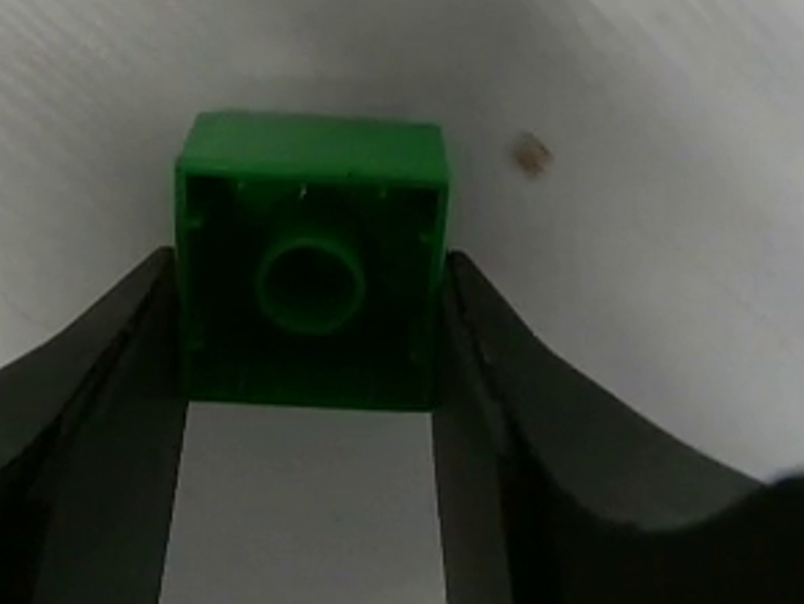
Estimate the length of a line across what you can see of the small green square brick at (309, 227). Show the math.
Physical size ≈ 3.7 cm
Edge pixels: (298, 402), (316, 118)
Size in the image = √((316 − 298)² + (402 − 118)²) = 285 px
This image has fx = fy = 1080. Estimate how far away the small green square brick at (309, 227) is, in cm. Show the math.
Distance from the camera = focal length × physical size / size in the image = 1080 × 3.7 / 285 = 14.0 cm
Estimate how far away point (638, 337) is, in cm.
15.5
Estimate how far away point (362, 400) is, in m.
0.137
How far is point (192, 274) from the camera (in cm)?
13.2
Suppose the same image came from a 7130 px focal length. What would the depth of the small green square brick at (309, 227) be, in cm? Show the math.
Distance from the camera = focal length × physical size / size in the image = 7130 × 3.7 / 285 = 92.6 cm
